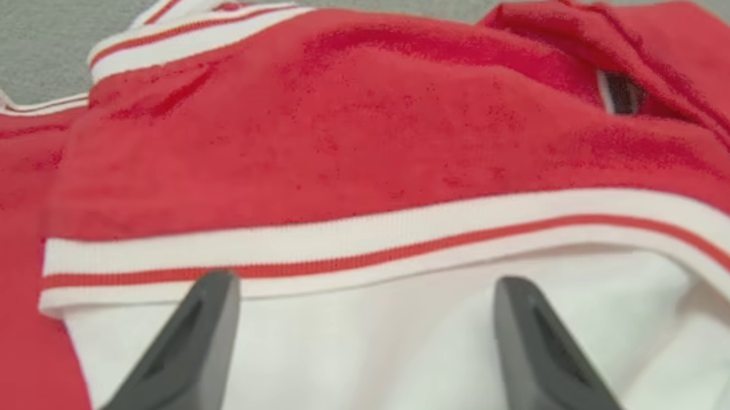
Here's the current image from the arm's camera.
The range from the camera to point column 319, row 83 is 7.0 inches.
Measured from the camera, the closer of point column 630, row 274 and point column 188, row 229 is point column 630, row 274.
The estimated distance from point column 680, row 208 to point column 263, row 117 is 4.0 inches.
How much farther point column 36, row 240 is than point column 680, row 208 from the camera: 1.1 inches.
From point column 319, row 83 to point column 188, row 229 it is 2.1 inches.
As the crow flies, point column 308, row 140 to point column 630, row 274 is 3.3 inches.
